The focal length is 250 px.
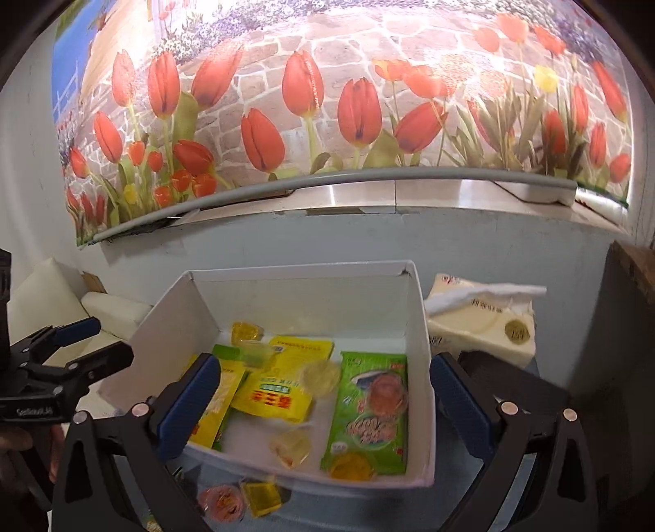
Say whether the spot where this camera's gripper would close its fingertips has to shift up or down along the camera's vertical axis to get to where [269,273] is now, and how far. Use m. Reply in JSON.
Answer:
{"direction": "up", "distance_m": 0.048}

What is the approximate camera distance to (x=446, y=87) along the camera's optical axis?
227 millimetres

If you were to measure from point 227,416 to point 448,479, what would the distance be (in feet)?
0.805

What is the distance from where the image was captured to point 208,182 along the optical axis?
1.215 ft

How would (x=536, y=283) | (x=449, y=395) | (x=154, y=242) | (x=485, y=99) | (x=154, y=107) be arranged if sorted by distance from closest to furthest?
(x=449, y=395) → (x=485, y=99) → (x=154, y=107) → (x=536, y=283) → (x=154, y=242)

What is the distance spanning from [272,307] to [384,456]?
0.219 m

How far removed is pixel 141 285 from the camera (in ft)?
2.184

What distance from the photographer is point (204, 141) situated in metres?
0.325

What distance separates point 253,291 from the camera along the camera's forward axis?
0.307 m

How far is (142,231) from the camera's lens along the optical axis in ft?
1.661

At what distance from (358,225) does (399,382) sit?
9.50 inches

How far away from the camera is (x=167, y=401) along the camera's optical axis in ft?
0.223

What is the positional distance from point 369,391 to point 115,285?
3.253 ft

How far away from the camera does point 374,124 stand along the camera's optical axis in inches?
11.19

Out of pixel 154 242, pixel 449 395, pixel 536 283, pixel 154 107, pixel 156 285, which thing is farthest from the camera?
pixel 156 285

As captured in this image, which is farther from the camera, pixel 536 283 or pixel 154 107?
pixel 536 283

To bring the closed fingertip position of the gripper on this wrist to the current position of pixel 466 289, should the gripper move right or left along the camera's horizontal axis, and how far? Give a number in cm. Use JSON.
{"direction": "right", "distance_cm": 13.0}

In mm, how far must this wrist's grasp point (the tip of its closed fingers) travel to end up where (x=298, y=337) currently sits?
215

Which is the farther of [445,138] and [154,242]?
[154,242]

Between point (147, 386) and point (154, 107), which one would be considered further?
point (154, 107)

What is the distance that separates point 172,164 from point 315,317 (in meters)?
0.366

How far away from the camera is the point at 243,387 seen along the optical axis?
268mm

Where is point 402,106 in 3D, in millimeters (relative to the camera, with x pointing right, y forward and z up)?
(105, 260, 233)

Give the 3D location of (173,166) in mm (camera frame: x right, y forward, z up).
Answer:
(-268, 358, 209)

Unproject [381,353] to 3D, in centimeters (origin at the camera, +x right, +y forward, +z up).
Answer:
(7.2, 29.5, -8.7)

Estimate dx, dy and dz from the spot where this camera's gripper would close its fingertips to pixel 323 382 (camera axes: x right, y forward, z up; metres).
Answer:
(0.000, 0.135, -0.074)

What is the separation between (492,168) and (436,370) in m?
0.345
